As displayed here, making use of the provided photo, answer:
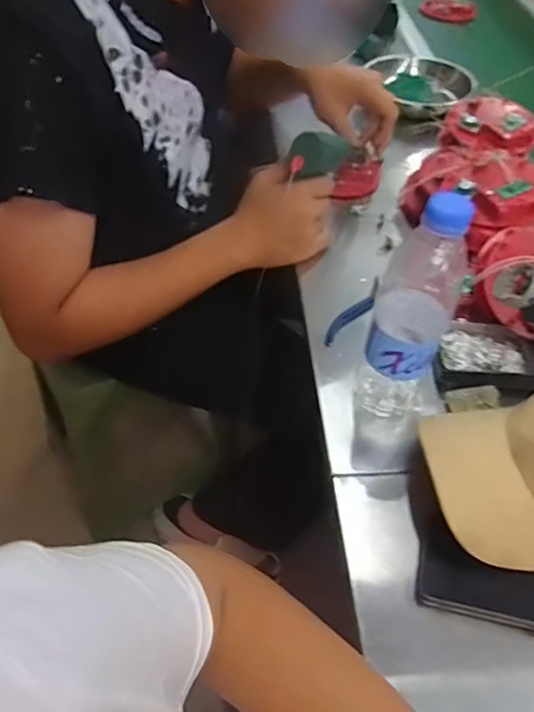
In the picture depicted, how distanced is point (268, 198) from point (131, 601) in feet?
1.678

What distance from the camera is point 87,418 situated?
2.975 ft

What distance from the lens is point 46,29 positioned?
19.32 inches

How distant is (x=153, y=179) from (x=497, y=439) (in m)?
0.465

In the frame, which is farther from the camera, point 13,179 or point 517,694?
point 13,179

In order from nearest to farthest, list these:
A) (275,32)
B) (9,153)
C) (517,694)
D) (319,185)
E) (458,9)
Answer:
1. (517,694)
2. (9,153)
3. (319,185)
4. (275,32)
5. (458,9)

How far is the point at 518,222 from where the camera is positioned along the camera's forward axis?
2.008 ft

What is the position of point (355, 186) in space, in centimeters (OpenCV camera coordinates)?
(12.0, -22.3, 78.0)

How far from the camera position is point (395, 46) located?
116.4 cm

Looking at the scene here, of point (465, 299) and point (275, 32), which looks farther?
point (275, 32)

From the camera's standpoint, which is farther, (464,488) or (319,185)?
(319,185)

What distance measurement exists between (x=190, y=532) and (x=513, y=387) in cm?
74.6

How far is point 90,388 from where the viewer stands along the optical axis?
88.9 centimetres

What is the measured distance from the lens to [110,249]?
0.653 metres

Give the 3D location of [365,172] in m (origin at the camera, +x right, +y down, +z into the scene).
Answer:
(0.134, -0.245, 0.790)

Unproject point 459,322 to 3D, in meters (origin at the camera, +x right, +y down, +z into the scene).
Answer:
(0.204, -0.032, 0.590)

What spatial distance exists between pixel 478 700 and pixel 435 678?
0.036 metres

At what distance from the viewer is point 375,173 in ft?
2.674

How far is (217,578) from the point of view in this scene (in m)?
0.356

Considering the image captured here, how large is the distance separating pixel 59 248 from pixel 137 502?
2.107 ft

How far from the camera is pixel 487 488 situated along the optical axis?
16.49 inches

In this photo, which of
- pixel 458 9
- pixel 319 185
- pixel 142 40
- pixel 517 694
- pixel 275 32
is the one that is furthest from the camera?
pixel 458 9

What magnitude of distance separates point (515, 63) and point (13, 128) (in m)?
0.978
